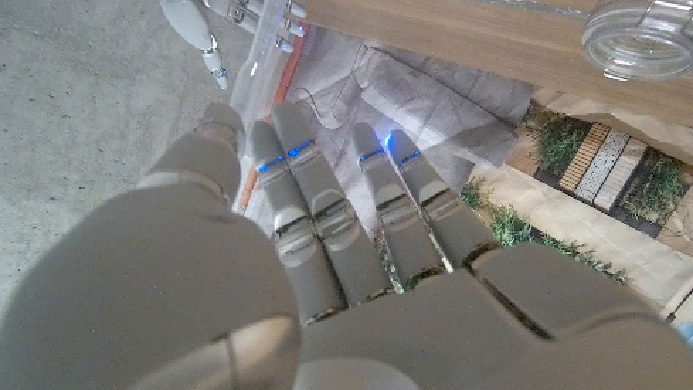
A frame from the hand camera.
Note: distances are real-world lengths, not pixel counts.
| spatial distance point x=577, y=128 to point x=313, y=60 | 0.657 meters |
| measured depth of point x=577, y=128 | 0.552 meters |
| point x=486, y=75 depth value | 0.657 meters |
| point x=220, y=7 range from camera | 0.421 meters |
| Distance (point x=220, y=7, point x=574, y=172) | 0.605 meters |
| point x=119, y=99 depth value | 0.812 meters |
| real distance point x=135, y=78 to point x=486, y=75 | 0.815 meters |
